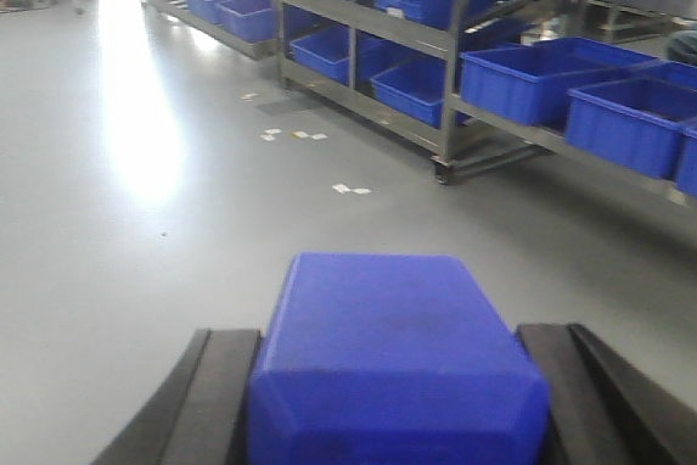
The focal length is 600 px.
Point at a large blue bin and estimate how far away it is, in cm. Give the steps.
Pixel: (395, 388)
Edges: (249, 384), (545, 384)
Span in pixels = 545 − 249 = 296 px
Real span ≈ 4.3 cm
Depth = focal length × real span / span in pixels = 600 × 4.3 / 296 = 8.7 cm
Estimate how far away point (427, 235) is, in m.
2.030
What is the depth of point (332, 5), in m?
2.742
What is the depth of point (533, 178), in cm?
247.2
